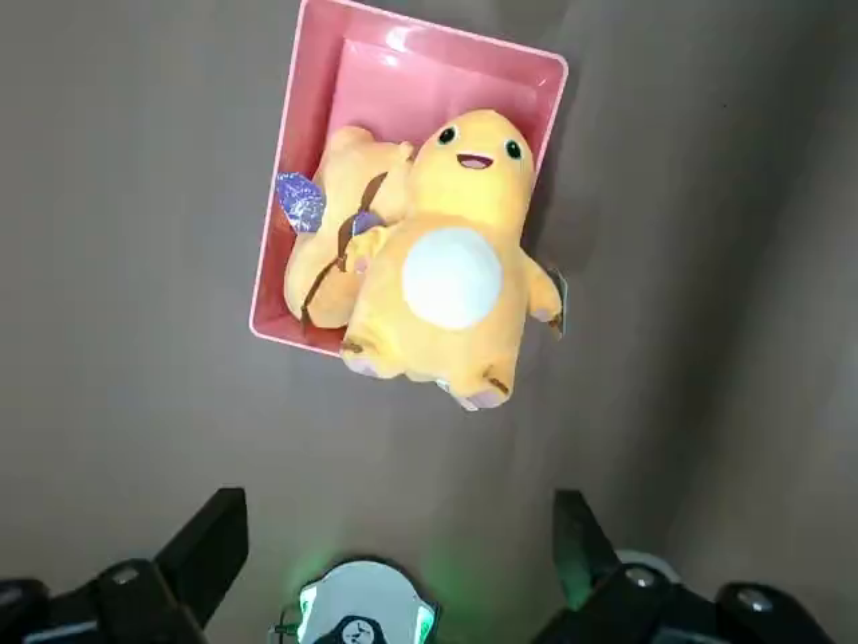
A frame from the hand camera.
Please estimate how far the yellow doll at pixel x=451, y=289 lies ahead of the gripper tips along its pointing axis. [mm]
244 mm.

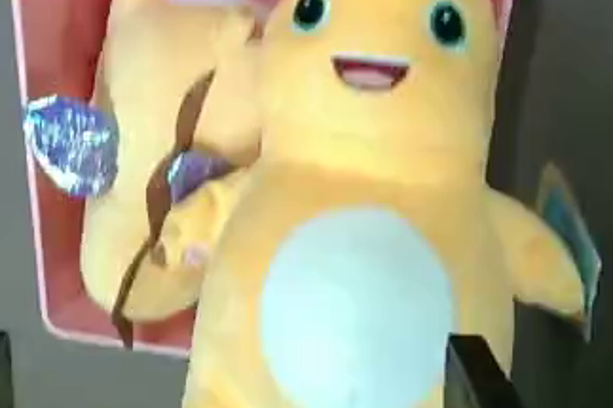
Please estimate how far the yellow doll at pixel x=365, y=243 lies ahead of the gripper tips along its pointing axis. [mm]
133 mm.

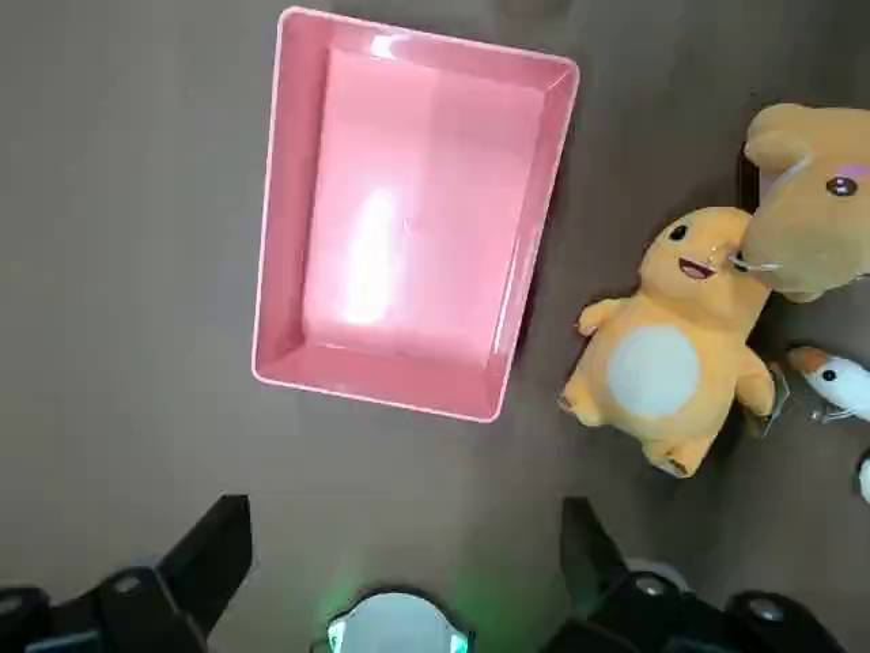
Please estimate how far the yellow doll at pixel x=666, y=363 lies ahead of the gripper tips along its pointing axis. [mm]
318 mm.

